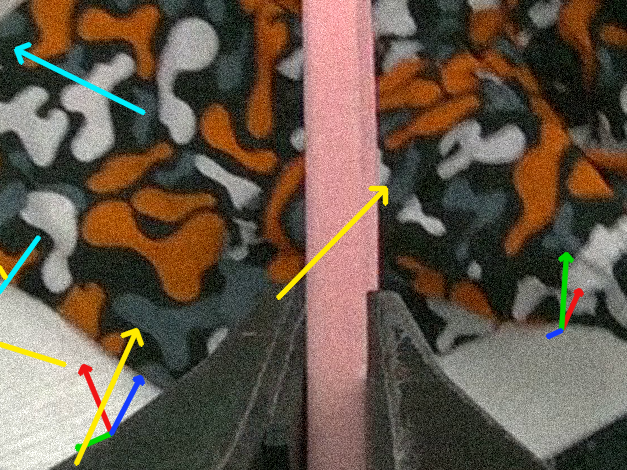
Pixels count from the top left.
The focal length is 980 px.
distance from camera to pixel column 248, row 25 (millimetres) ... 501
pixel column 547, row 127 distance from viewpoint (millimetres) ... 394
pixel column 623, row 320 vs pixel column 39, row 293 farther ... pixel column 39, row 293
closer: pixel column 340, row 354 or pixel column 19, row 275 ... pixel column 340, row 354
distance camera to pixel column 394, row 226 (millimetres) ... 421
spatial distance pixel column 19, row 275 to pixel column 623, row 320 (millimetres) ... 276
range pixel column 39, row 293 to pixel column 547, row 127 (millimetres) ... 246
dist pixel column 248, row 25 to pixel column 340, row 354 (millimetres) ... 409
